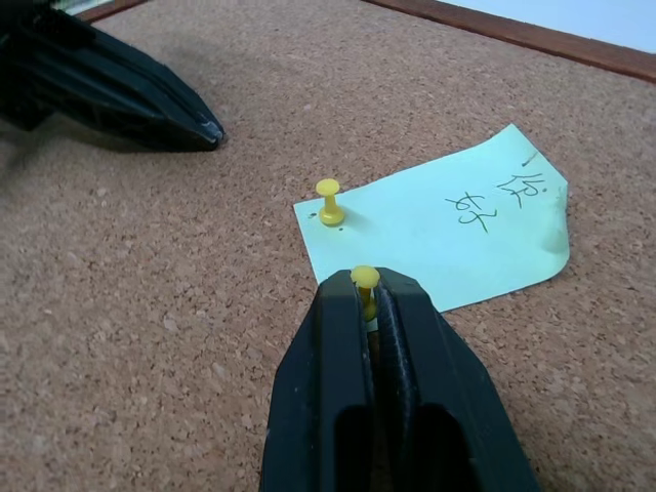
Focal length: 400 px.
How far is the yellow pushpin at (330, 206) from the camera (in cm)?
12.2
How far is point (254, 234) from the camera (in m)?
0.122
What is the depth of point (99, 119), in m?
0.142
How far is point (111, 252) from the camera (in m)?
0.123
